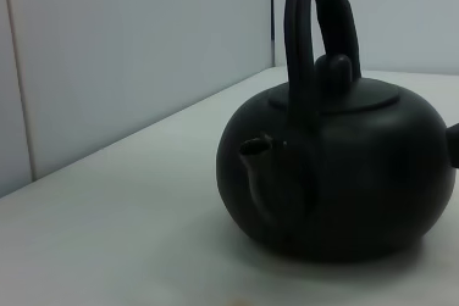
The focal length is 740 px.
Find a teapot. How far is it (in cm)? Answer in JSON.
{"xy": [341, 170], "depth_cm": 36.9}
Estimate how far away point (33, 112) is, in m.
0.568
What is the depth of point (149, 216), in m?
0.494
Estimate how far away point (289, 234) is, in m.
0.394
